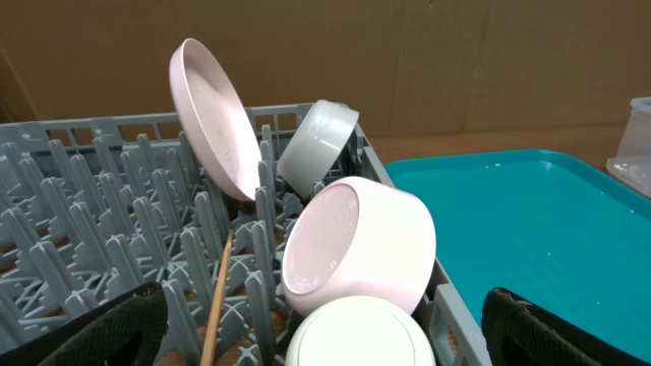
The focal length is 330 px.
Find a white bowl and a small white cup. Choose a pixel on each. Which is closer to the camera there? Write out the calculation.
White bowl: at (317, 142), depth ≈ 32.9 cm
Small white cup: at (360, 249), depth ≈ 18.5 cm
Comparison: 18.5 < 32.9
Answer: small white cup
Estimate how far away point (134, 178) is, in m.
0.396
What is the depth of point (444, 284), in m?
0.183
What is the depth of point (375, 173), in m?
0.295
